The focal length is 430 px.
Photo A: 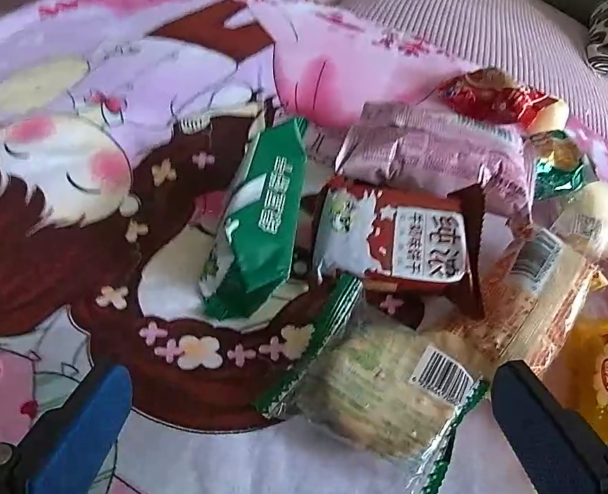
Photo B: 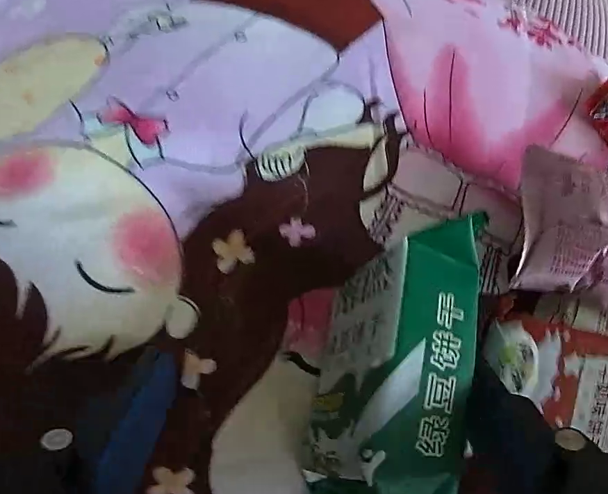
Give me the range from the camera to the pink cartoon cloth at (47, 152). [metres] Depth: 0.129 m.
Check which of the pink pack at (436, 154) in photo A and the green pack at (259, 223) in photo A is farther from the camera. The pink pack is further away.
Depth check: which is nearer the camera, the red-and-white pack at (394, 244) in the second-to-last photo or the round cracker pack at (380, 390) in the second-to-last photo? The round cracker pack is nearer the lens.
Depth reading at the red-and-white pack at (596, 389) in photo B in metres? Looks like 0.103 m.
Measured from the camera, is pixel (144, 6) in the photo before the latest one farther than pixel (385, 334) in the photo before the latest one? yes
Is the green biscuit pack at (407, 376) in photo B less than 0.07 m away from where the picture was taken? no
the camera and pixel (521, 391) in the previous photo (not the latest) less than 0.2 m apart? yes
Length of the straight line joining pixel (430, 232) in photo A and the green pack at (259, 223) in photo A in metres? Looks like 0.074 m.
